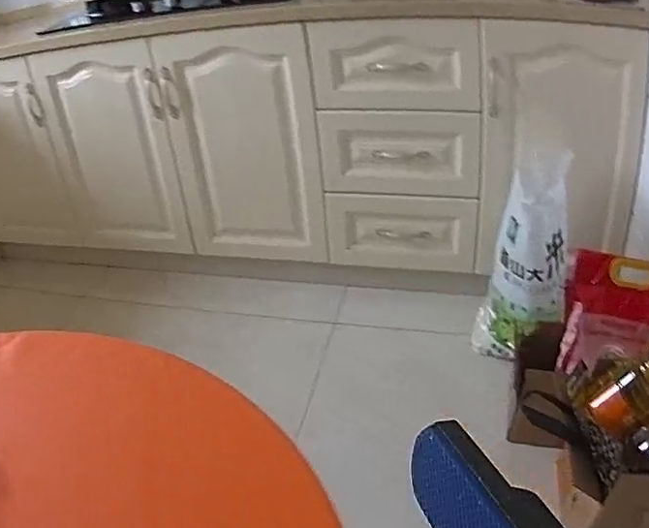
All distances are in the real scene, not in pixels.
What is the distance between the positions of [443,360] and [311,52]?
0.802 metres

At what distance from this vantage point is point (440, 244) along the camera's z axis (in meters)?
1.582

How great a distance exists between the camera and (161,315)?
5.419 ft

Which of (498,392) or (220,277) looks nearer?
(498,392)

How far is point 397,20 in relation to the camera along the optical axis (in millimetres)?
1272

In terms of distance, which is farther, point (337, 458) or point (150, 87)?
point (150, 87)

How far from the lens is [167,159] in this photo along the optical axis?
63.00 inches

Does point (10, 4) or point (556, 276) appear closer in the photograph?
point (556, 276)

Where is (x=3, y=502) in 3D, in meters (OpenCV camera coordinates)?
(-0.216, 0.173, 0.352)

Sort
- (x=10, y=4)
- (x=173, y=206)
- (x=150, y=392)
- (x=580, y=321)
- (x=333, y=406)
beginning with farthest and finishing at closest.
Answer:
(x=10, y=4)
(x=173, y=206)
(x=333, y=406)
(x=580, y=321)
(x=150, y=392)

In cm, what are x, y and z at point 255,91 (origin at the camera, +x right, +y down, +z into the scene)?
(-16.1, -42.7, 143.5)

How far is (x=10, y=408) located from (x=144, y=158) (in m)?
1.283

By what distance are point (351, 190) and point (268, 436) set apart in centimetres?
118.4

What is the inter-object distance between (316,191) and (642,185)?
860 mm

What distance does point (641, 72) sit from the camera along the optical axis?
3.942 ft

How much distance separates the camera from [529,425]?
1202 mm

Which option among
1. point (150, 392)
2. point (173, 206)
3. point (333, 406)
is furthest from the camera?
point (173, 206)

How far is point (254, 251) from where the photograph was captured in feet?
5.655

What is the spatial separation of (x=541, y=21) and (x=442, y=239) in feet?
2.039

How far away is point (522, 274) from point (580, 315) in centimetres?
17.8

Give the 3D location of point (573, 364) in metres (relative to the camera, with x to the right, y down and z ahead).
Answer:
(0.526, 0.201, 1.149)

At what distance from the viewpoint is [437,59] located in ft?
4.284

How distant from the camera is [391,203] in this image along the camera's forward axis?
1.548 m
